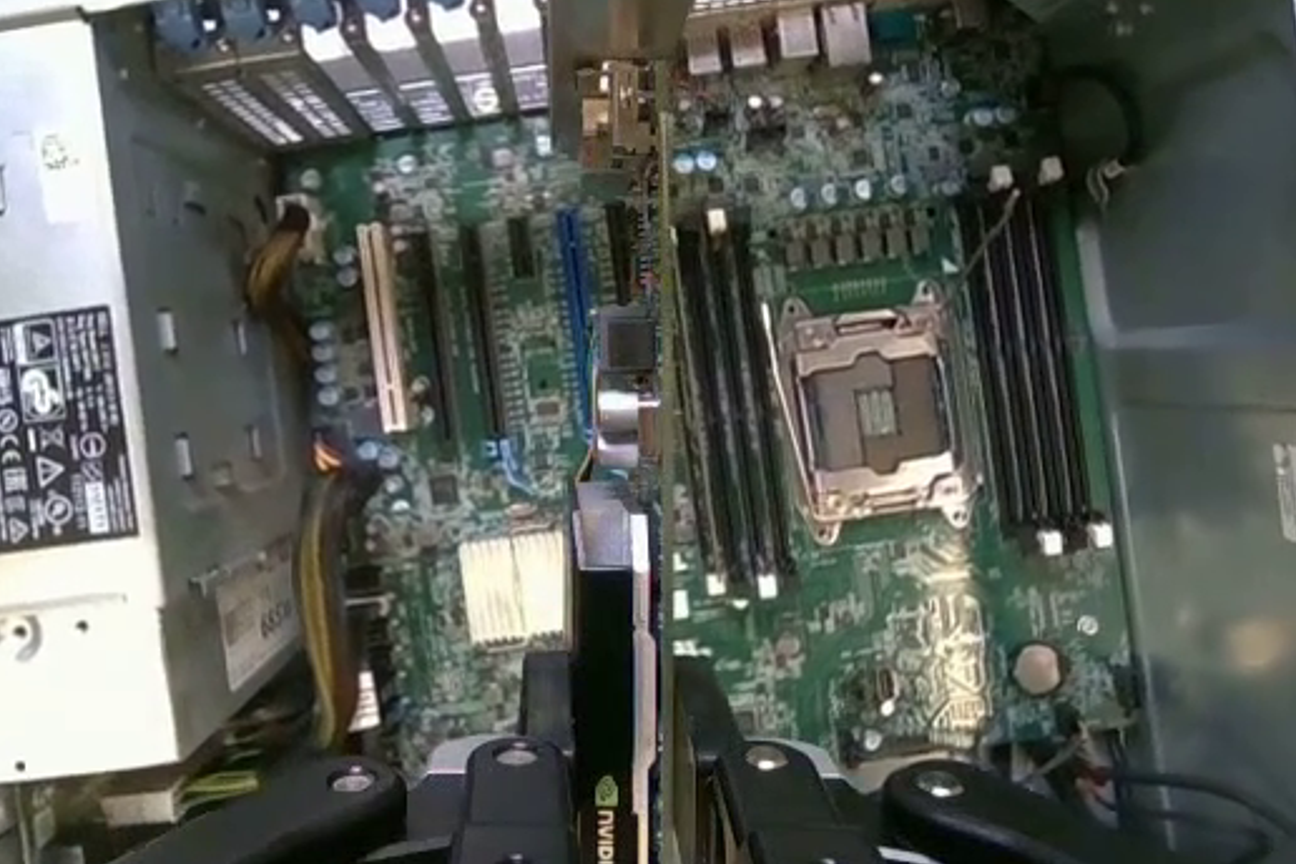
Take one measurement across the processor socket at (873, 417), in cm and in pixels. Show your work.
Real size ≈ 8.3 cm
Edge pixels: (858, 313), (887, 514)
Size in the image = √((887 − 858)² + (514 − 313)²) = 203 px
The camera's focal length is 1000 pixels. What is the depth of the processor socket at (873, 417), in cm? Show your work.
Depth = focal length × real size / size in the image = 1000 × 8.3 / 203 = 40.9 cm
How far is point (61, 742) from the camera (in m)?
0.276
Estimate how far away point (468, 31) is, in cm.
31.5
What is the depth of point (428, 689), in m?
0.417
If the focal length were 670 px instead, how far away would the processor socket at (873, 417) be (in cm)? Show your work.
Depth = focal length × real size / size in the image = 670 × 8.3 / 203 = 27.4 cm
